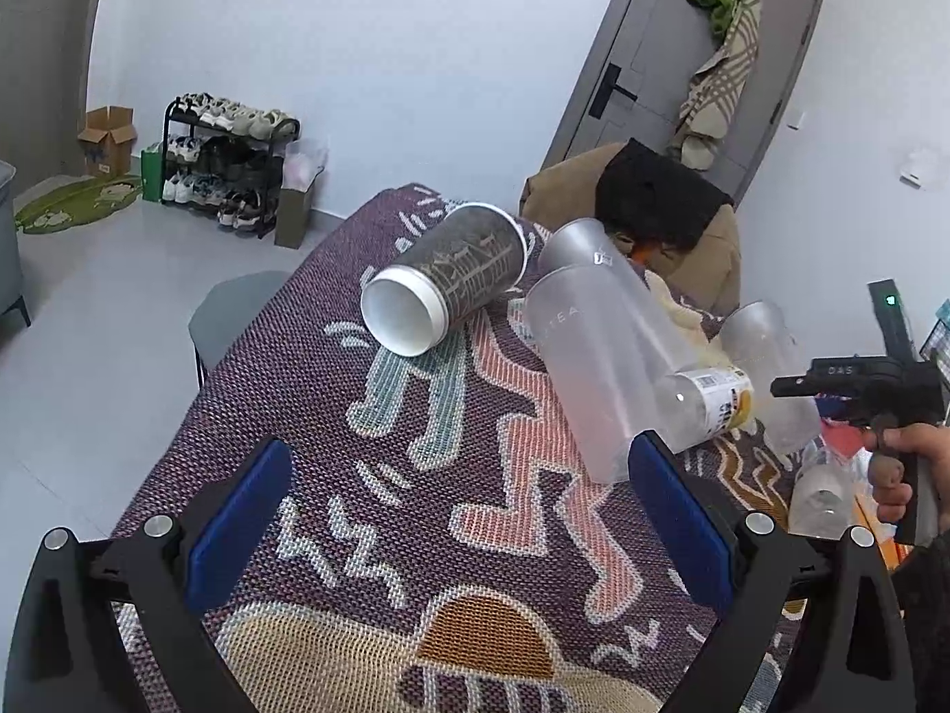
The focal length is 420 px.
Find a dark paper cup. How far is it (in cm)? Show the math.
Pixel: (452, 284)
Edges: (415, 240), (473, 314)
Apparent span = sqrt((473 - 415)^2 + (314 - 240)^2) = 94 px
Actual span ≈ 6.8 cm
Distance from the camera = focal length * actual span / apparent span = 420 * 6.8 / 94 = 30.4 cm
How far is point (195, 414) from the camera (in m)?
0.183
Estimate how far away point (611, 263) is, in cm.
39.2
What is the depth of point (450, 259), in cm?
29.4
